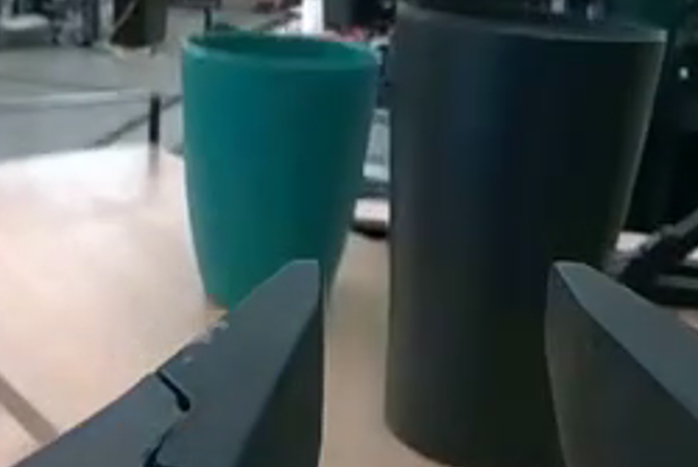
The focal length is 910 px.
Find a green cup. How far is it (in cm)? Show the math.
Position in the image: (280, 88)
Opposite edges: (185, 169), (361, 169)
Span in pixels = 361 − 185 = 176 px
Actual span ≈ 6.7 cm
Distance from the camera = focal length × actual span ÷ span in pixels = 910 × 6.7 ÷ 176 = 34.6 cm
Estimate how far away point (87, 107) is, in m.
4.656
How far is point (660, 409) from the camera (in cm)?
7.5
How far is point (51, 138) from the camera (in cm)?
407.0
